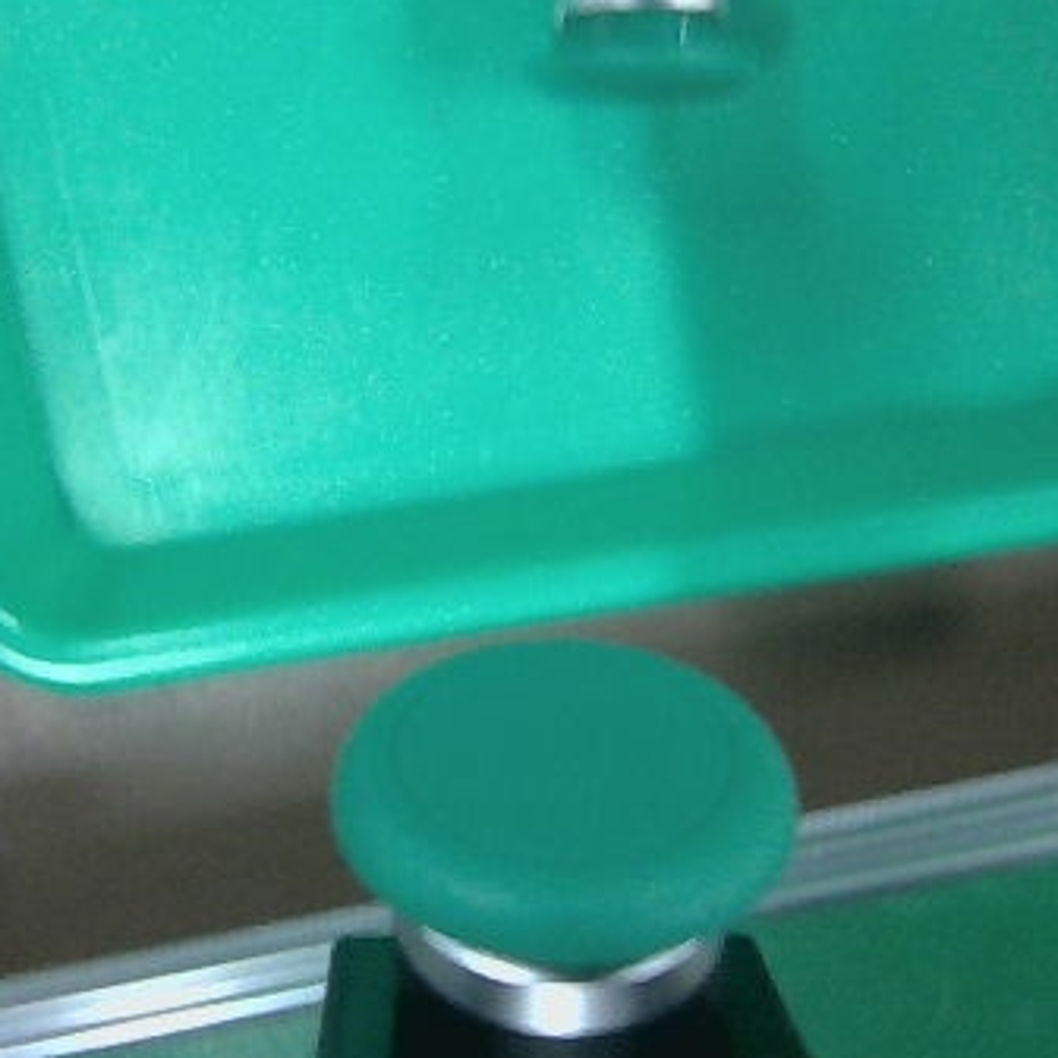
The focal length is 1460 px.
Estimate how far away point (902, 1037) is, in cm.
22.7
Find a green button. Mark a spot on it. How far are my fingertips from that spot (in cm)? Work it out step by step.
Where the fingertips would meet: pixel (542, 1028), depth ≈ 16.0 cm
Green button: pixel (571, 807), depth ≈ 13.0 cm
Ahead = object depth - fingertip depth = 13.0 - 16.0 = -3.0 cm
Right of the fingertips ≈ 0.0 cm
Down from the fingertips ≈ -3.0 cm
Distance = √(ahead² + right² + down²) = √((-3.0)² + 0.0² + (-3.0)²) = 4.2 cm
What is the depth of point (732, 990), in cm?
14.2
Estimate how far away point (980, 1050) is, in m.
0.228
